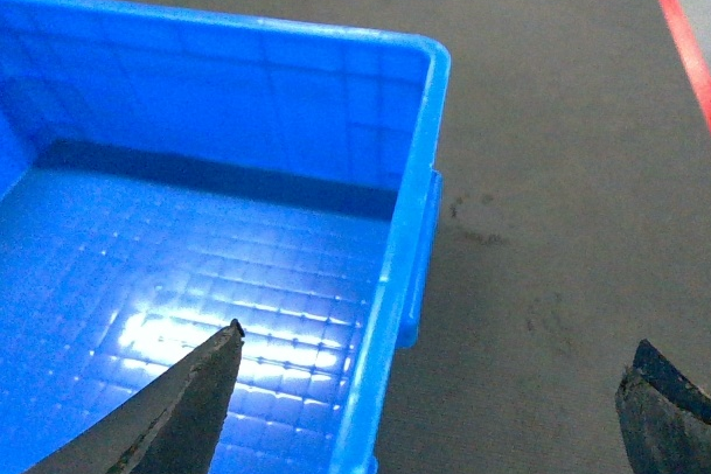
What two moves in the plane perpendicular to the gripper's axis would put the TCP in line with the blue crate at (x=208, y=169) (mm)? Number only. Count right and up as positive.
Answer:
[-193, -112]
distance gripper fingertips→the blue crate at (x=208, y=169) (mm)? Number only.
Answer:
431
